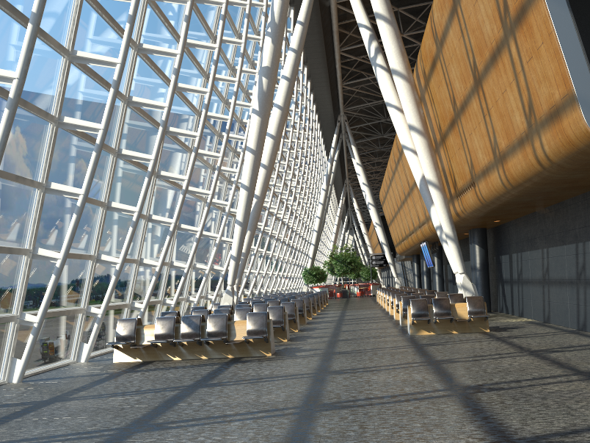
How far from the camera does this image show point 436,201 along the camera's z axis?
783 inches

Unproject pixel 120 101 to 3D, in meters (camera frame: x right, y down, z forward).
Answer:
(-3.59, -2.47, 13.56)

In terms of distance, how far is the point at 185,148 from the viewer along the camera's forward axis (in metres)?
18.3

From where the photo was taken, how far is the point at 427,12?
134ft

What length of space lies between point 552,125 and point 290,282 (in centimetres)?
4142

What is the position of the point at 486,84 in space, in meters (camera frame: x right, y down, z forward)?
(3.76, -2.66, 12.95)

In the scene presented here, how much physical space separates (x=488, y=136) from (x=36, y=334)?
974 centimetres

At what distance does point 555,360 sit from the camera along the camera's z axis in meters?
9.98

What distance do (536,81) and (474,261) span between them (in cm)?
1380

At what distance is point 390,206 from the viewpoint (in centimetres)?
4191

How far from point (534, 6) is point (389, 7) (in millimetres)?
10260

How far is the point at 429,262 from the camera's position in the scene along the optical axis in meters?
31.7

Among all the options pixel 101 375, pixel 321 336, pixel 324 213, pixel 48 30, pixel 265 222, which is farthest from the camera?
pixel 324 213

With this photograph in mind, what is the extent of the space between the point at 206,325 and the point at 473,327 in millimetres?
6636

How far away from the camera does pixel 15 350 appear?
35.7ft

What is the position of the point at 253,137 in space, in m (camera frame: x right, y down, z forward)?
(-1.26, -2.55, 19.97)

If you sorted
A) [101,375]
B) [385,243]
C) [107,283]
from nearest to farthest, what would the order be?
[101,375] < [107,283] < [385,243]

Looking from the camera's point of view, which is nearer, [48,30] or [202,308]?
[48,30]

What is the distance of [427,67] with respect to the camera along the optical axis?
59.2ft

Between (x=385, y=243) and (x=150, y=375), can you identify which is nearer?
(x=150, y=375)

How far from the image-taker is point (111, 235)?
14.3 meters

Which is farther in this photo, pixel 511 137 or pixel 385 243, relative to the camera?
pixel 385 243

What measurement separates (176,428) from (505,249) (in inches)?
677
